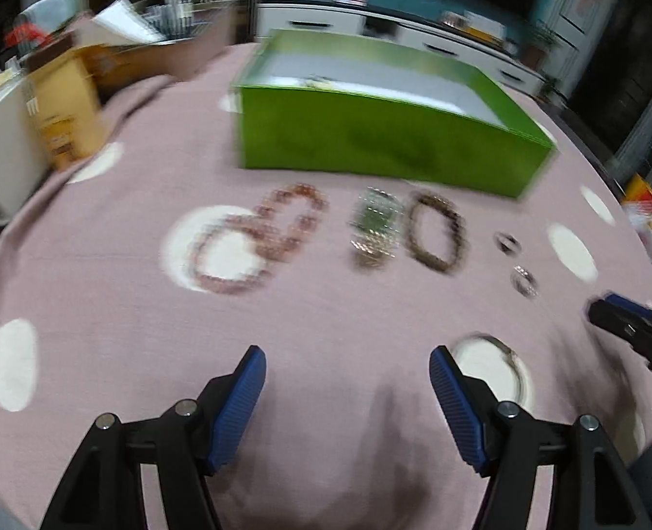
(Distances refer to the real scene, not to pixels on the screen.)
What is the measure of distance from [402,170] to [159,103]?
0.303 m

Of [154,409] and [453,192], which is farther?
[453,192]

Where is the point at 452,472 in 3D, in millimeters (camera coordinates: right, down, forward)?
(66, 112, 121)

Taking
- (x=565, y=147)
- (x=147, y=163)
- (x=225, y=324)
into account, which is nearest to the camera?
(x=225, y=324)

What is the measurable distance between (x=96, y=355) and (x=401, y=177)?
0.861 ft

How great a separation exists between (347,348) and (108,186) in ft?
0.786

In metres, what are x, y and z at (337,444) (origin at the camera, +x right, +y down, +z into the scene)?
(0.004, 0.089, 0.128)

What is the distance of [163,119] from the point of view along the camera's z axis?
26.7 cm

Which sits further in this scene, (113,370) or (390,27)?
(390,27)

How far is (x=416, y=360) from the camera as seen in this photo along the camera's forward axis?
158 millimetres

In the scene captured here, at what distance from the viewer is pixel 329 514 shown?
107mm

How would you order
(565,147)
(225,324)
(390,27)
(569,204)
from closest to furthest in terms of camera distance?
(225,324), (569,204), (565,147), (390,27)

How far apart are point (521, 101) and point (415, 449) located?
27.83 inches

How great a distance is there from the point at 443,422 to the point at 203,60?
50.9 centimetres

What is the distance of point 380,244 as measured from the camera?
0.185 m

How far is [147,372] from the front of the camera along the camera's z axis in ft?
0.441

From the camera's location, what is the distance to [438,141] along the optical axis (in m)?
0.206

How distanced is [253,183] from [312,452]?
0.188 meters

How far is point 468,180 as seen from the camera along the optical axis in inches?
9.46

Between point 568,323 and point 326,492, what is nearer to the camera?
point 326,492

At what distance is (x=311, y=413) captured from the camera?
0.448ft

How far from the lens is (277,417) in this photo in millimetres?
133

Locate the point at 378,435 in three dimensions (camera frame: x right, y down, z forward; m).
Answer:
(0.025, 0.087, 0.132)
